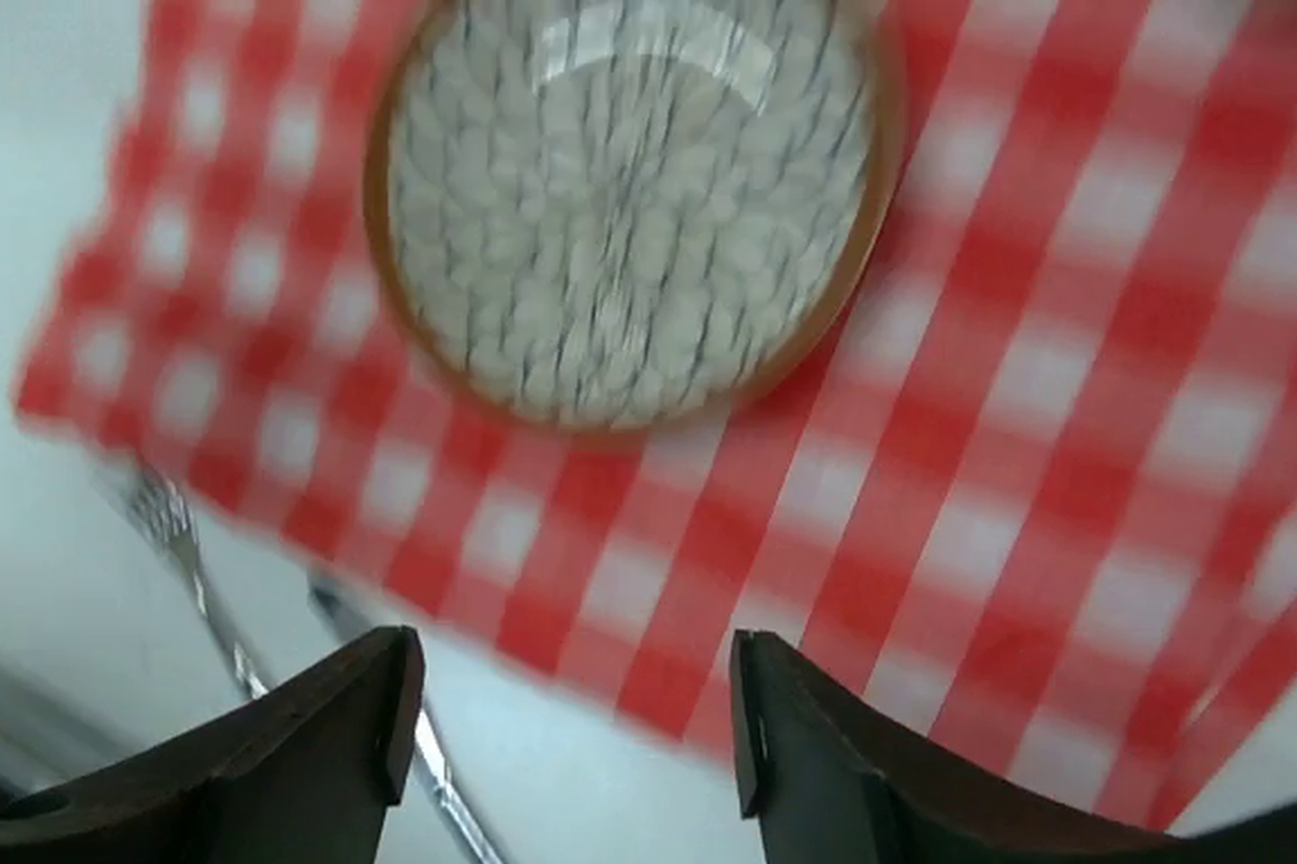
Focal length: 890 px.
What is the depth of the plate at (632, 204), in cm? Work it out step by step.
Real size: about 20.4 cm
Edge pixels: (366, 216), (883, 216)
Apparent size = 883 - 366 = 517 px
Depth = focal length * real size / apparent size = 890 * 20.4 / 517 = 35.1 cm
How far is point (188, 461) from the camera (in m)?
0.41
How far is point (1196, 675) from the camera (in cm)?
30.3
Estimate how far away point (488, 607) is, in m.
0.37
